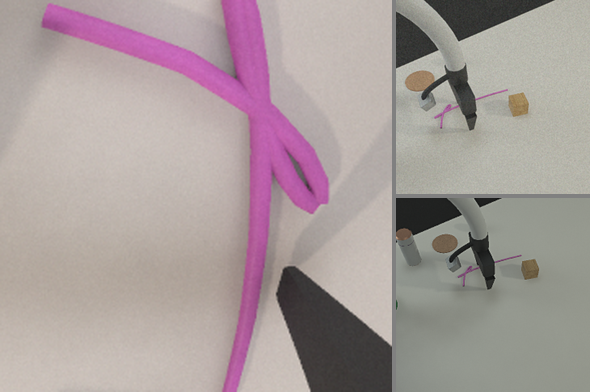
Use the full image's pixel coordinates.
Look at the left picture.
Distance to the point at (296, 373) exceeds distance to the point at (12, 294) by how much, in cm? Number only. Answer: 4.6
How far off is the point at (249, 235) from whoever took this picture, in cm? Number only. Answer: 12.4
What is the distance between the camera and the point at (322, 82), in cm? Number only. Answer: 10.7
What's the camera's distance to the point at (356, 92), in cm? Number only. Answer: 11.1
